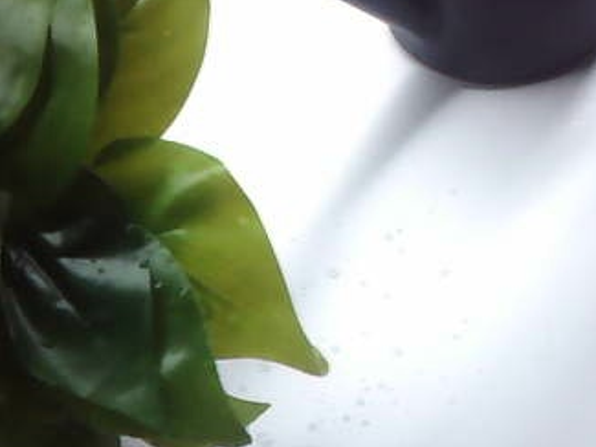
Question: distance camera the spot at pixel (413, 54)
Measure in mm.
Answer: 509 mm

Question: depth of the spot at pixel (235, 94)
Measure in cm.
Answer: 51.0 cm

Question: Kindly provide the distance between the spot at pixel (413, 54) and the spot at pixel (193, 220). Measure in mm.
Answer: 344 mm

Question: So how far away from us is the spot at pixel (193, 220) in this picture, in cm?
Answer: 19.4 cm

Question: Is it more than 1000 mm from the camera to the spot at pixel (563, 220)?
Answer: no

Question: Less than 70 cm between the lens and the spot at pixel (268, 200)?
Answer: yes

